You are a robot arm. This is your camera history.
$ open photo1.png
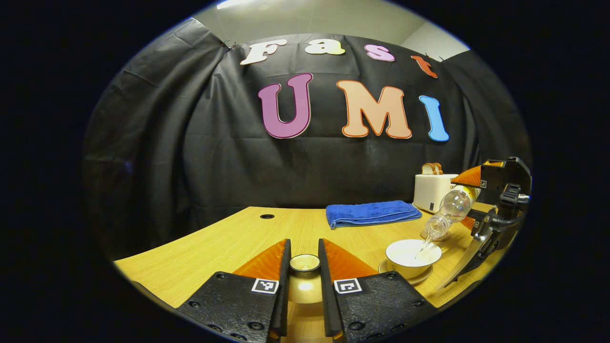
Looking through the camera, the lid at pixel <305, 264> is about 10 centimeters away.
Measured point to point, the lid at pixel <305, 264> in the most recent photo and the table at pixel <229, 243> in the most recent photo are 28 centimeters apart.
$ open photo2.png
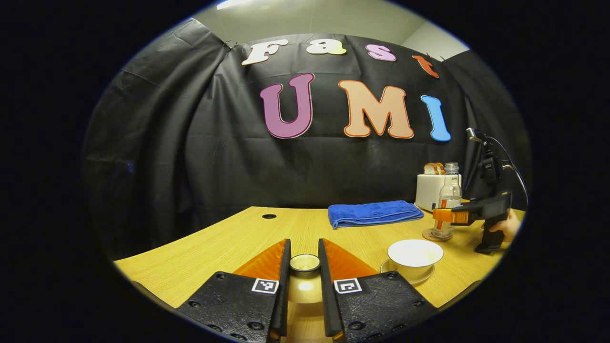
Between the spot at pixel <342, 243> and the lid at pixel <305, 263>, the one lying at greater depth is the spot at pixel <342, 243>.
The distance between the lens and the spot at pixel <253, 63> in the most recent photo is 66 centimeters.
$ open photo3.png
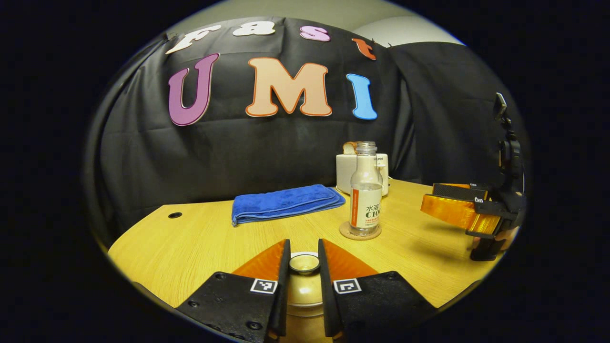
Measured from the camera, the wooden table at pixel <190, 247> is 21 centimeters away.
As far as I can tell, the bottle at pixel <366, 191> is 23 centimeters from the camera.
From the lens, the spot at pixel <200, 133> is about 46 centimeters away.
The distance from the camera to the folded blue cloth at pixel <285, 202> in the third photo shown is 46 centimeters.
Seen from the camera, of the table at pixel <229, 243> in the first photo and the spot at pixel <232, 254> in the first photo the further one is the table at pixel <229, 243> in the first photo.
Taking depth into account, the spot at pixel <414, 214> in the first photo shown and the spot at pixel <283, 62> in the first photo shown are 103 centimeters apart.
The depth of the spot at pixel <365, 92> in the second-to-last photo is 57 centimeters.
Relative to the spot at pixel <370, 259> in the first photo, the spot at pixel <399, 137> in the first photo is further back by 35 centimeters.
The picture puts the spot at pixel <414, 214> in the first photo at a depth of 41 centimeters.
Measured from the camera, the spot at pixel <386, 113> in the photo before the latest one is 57 centimeters away.
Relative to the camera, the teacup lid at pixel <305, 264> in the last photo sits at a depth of 10 centimeters.
